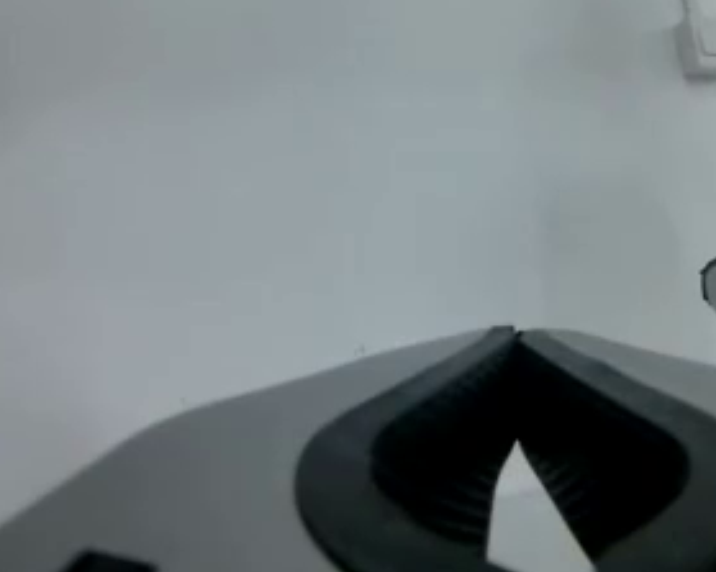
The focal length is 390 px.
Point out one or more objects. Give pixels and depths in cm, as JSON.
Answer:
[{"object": "small socket", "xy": [714, 47], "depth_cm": 31.0}]

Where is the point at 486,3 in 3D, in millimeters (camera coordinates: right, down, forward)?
(150, -376, 409)

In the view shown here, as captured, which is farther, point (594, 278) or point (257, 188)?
point (257, 188)

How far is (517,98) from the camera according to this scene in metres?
0.418

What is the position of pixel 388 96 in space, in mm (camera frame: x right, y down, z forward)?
(27, -233, 452)

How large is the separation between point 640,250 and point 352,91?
432mm

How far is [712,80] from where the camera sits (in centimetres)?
35.0

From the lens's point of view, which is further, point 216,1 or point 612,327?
point 216,1

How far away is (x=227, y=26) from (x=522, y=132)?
44.1cm

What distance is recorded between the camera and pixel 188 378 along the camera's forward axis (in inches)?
21.48

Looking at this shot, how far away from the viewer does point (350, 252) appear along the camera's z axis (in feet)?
1.584

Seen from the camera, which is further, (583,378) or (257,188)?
(257,188)

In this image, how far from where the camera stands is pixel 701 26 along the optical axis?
1.014 feet

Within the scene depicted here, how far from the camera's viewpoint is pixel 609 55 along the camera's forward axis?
0.382 metres

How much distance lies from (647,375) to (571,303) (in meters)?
0.414

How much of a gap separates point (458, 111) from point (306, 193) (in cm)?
21.3

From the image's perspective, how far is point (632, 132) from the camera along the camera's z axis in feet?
1.285

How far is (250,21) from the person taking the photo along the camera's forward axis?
1.576 ft
